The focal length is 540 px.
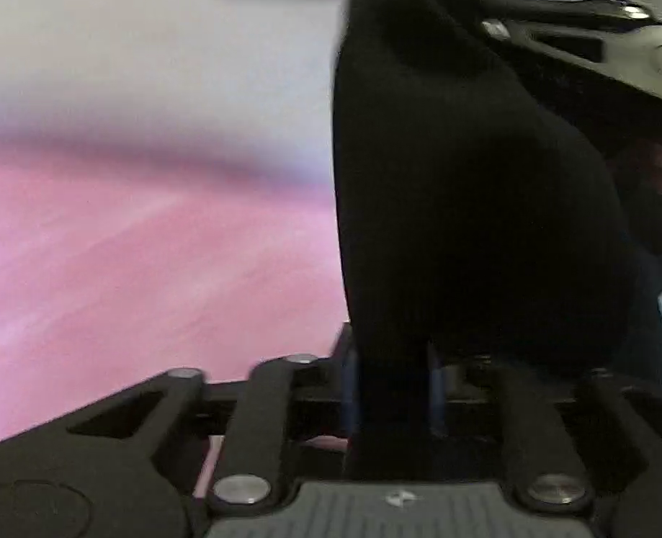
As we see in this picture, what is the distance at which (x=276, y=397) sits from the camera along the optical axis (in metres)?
0.095

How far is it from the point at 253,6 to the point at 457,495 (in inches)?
45.53

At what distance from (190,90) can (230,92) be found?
6.6cm

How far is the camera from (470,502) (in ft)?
0.205

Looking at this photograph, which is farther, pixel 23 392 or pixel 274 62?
pixel 274 62

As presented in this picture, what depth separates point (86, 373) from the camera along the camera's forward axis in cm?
47.2

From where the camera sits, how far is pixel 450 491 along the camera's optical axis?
0.065m

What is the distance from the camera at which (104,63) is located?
644mm

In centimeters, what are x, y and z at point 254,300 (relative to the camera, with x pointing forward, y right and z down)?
(65.8, -9.3, 3.9)

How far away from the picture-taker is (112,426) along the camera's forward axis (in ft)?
0.290

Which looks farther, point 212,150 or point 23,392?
point 212,150

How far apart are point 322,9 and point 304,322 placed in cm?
93.0

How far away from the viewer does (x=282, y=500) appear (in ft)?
0.218

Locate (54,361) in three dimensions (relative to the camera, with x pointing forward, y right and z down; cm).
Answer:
(45.9, -26.0, 9.0)

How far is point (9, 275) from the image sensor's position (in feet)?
1.598

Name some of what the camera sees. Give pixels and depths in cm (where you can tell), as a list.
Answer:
- black garment (468, 178)
- pink bed cover (50, 265): 52.8 cm
